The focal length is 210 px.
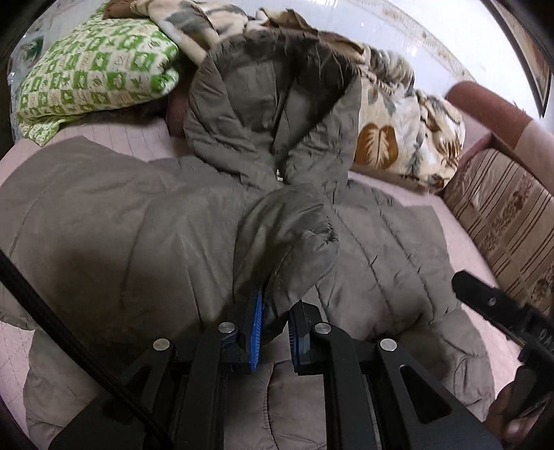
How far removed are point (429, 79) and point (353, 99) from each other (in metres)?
0.708

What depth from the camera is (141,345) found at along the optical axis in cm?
9.6

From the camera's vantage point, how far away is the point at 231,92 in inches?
10.70

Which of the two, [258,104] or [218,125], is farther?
[258,104]

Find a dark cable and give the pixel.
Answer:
[49,314]

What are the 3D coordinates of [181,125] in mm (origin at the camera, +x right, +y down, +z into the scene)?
(-193, -215, 366)

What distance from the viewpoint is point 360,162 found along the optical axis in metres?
0.440

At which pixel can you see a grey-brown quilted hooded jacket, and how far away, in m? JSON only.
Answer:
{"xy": [138, 225], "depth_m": 0.127}

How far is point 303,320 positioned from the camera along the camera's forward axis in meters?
0.083

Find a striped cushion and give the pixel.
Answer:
(501,215)

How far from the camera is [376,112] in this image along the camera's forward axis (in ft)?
1.297

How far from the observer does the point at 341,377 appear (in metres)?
0.050

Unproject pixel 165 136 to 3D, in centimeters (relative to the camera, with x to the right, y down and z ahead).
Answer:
(-22.4, -19.1, 35.9)

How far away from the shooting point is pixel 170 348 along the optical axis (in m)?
0.061

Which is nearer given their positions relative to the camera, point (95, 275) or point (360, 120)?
point (95, 275)

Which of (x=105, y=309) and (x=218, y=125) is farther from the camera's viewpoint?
(x=218, y=125)

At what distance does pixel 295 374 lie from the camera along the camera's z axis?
0.123m

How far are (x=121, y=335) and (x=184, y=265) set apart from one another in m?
0.064

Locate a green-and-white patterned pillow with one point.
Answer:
(93, 76)

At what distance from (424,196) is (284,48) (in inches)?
22.08

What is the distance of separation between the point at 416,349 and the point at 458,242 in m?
0.442
